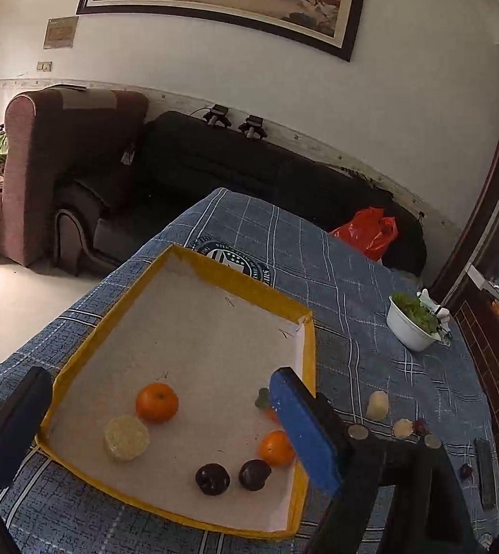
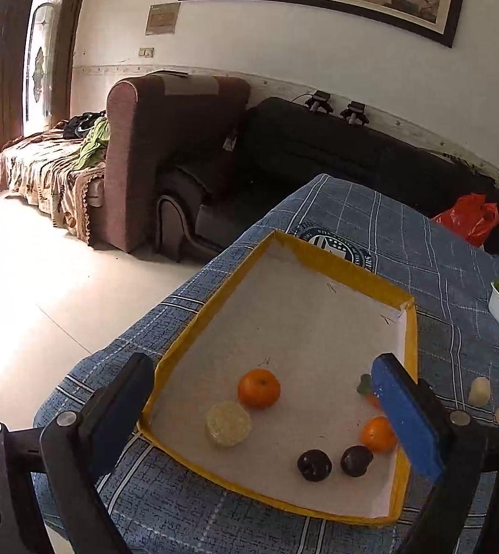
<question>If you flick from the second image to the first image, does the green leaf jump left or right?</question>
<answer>left</answer>
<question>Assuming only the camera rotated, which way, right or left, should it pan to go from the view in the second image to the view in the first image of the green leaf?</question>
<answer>right</answer>
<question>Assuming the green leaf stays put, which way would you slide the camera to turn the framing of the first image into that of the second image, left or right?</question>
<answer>left</answer>
